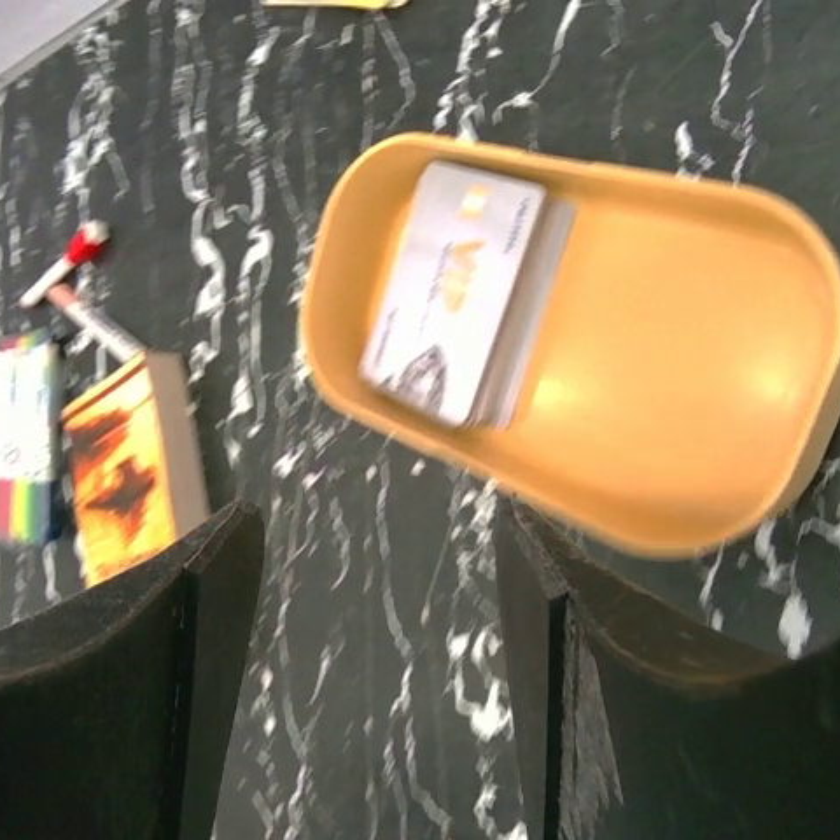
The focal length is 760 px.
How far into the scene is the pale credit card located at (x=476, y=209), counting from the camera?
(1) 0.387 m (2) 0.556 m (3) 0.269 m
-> 3
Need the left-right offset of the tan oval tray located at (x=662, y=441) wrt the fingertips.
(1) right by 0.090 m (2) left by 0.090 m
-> 1
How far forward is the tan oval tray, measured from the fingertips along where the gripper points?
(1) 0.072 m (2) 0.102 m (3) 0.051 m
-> 1
